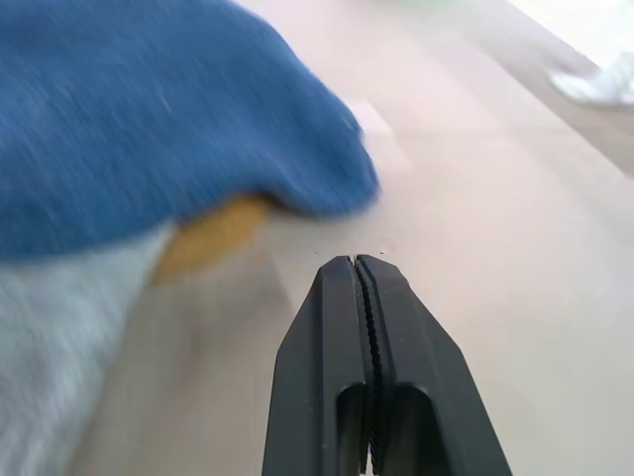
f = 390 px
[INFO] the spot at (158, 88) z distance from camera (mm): 130
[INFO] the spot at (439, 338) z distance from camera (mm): 67
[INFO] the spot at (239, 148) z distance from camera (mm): 137
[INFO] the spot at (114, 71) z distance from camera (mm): 126
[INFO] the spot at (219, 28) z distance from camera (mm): 147
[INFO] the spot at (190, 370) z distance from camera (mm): 113
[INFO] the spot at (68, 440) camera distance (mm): 90
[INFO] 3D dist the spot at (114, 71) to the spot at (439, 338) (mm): 128
